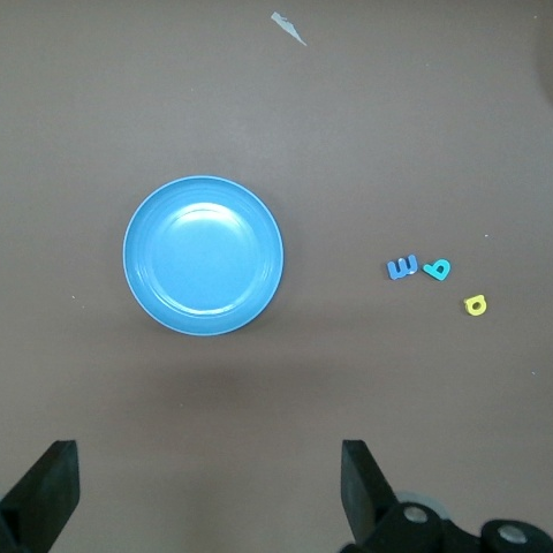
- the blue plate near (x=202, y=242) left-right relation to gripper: left
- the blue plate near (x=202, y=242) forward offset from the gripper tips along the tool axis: 406 mm
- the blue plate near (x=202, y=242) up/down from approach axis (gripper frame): up: 76 mm
